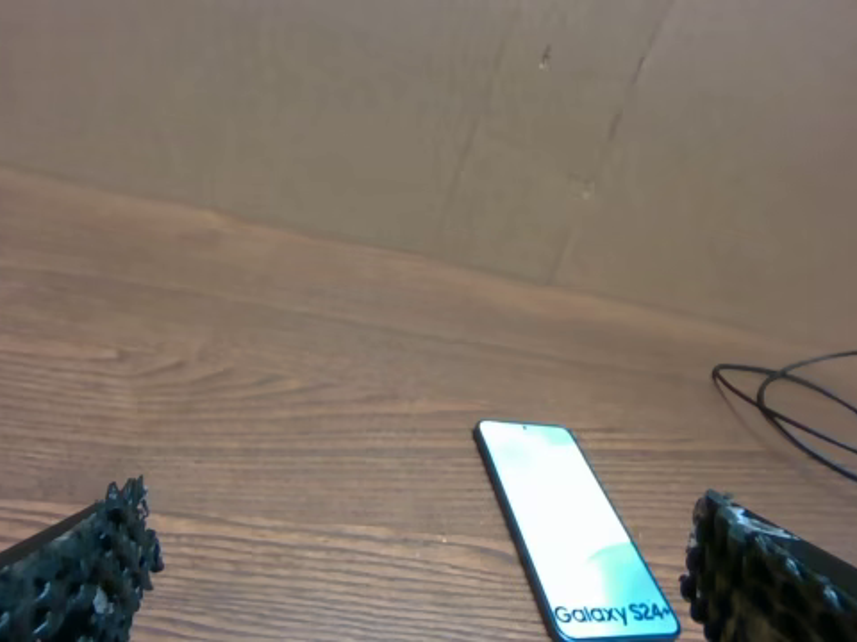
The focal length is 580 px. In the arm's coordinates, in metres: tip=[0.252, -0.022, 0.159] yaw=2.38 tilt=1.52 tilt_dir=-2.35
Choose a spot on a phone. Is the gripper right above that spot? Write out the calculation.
Phone: pixel (604, 603)
Spot straight below the gripper: below the picture
Offset right in the picture ≈ 0.151 m
Offset up in the picture ≈ 0.124 m
Picture right, in the arm's axes = (cos(yaw), sin(yaw)) = (cos(2.38), sin(2.38)) = (-0.724, 0.690)
Picture up, in the arm's axes = (-sin(yaw), cos(yaw)) = (-0.690, -0.724)
Move = offset right · picture right + offset up · picture up = 0.151 · (-0.724, 0.690) + 0.124 · (-0.690, -0.724) = (-0.195, 0.014) m
Target = tip + move = (0.252, -0.022) + (-0.195, 0.014) = (0.057, -0.008) m
Length of the move = √((-0.195)² + 0.014²) = 0.196 m
Lined up (within 0.02 m)? 0.196 ≥ 0.02, so no
